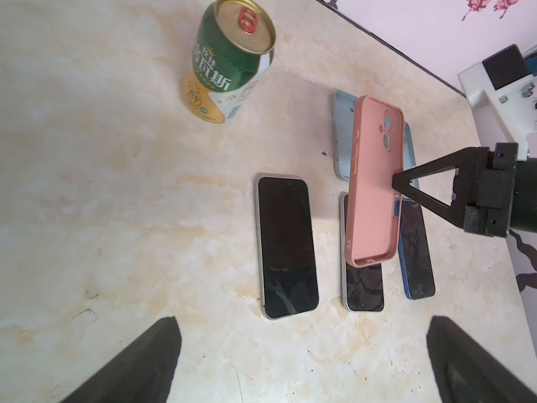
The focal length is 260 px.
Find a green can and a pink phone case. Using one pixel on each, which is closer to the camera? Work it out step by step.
Green can: pixel (234, 47), depth ≈ 20.9 cm
Pink phone case: pixel (372, 227), depth ≈ 26.4 cm
Comparison: 20.9 < 26.4
Closer: green can
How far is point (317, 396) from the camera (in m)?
0.284
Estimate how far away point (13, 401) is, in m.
0.171
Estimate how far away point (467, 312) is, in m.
0.481
